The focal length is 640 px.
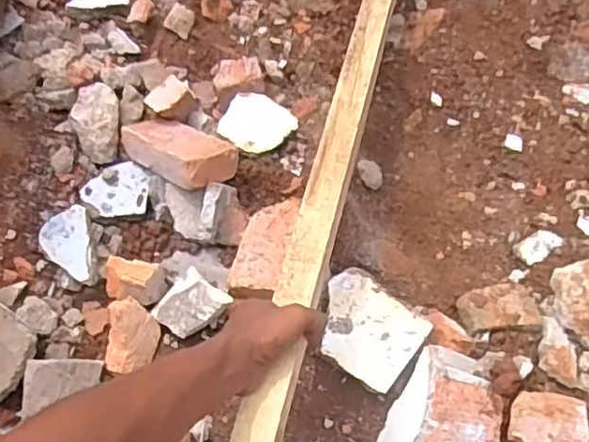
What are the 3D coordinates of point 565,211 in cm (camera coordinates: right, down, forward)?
(34.9, -1.0, 88.1)

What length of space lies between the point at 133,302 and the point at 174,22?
0.445 meters

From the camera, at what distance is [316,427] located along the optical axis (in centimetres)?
75.2

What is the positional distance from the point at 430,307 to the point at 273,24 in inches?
19.65

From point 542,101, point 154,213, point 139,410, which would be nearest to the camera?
point 139,410

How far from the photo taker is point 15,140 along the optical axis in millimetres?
869

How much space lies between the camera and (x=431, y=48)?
3.248 feet

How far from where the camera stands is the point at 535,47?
1038 mm

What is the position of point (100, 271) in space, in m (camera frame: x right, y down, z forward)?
(-0.258, 0.067, 0.828)

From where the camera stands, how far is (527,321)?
773mm

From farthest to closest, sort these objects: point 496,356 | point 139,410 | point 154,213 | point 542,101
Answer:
point 542,101 → point 154,213 → point 496,356 → point 139,410

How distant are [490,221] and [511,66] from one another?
276 millimetres

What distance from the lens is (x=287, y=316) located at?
0.582 meters

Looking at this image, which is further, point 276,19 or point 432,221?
point 276,19

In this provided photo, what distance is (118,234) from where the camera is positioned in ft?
2.799

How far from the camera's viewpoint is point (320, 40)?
3.263 ft

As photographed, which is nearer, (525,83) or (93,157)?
(93,157)

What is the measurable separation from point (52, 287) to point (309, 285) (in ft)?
1.247

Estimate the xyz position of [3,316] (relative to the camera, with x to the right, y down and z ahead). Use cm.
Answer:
(-37.3, 12.2, 78.1)

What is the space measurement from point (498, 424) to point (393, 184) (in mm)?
346

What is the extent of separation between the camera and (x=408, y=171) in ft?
2.988

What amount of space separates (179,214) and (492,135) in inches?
18.15

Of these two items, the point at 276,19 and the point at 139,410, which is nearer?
the point at 139,410
